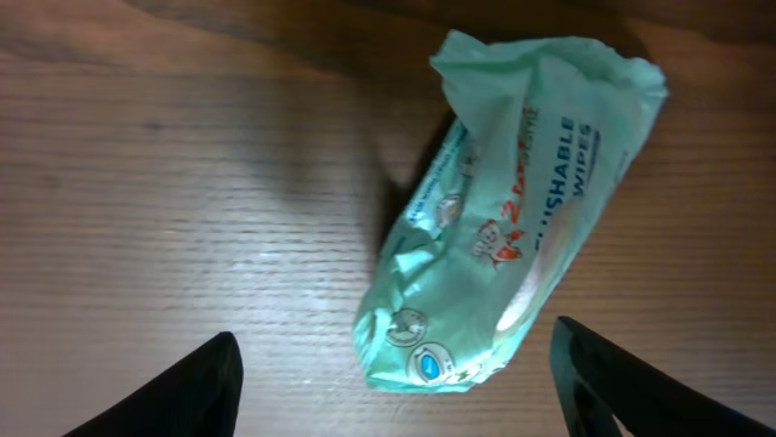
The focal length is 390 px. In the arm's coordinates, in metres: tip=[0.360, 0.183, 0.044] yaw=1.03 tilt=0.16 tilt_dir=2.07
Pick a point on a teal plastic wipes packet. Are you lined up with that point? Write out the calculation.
Teal plastic wipes packet: pixel (555, 102)
Where the gripper would land: (379, 322)
Offset right in the picture ≈ 0.043 m
Offset up in the picture ≈ 0.060 m
Picture right, in the arm's axes = (cos(yaw), sin(yaw)) = (cos(1.03), sin(1.03)) = (0.515, 0.857)
Picture up, in the arm's axes = (-sin(yaw), cos(yaw)) = (-0.857, 0.515)
Move = offset right × picture right + offset up × picture up = 0.043 × (0.515, 0.857) + 0.060 × (-0.857, 0.515) = (-0.029, 0.068) m
Goal = tip + move = (0.360, 0.183) + (-0.029, 0.068) = (0.331, 0.251) m
Distance to move = √((-0.029)² + 0.068²) = 0.074 m
Lined up (within 0.02 m)? 0.074 ≥ 0.02, so no
